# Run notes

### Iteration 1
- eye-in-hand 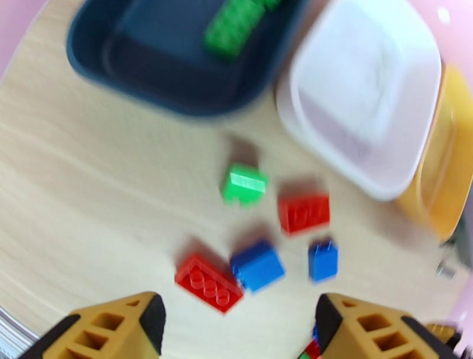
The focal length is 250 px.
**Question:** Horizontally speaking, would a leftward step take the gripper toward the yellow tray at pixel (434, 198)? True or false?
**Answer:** false


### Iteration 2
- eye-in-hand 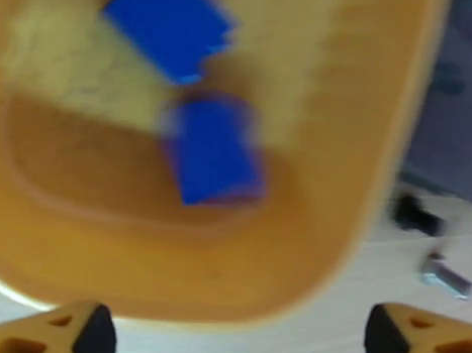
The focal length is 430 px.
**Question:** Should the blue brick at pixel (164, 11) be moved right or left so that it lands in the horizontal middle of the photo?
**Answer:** right

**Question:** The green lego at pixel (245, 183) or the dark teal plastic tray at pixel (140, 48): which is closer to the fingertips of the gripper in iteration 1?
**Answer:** the green lego

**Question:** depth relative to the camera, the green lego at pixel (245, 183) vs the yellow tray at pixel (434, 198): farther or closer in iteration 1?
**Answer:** closer


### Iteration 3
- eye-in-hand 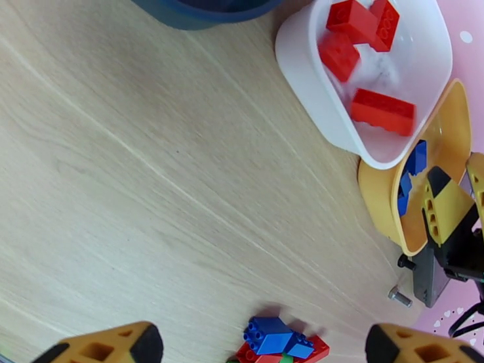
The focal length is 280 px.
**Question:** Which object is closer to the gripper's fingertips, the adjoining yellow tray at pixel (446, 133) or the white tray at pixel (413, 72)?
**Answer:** the white tray

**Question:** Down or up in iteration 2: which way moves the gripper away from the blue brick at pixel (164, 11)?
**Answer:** down

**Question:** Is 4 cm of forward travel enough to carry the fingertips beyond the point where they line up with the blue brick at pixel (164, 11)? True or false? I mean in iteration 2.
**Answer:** false

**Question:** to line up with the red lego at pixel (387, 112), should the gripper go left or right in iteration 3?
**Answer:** right

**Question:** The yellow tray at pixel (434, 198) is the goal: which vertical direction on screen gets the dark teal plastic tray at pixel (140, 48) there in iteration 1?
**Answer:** down

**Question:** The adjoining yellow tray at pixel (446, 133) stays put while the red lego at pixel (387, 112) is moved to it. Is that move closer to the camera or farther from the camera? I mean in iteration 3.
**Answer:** farther

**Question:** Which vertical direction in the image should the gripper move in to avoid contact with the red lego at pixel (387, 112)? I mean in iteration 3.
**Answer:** down

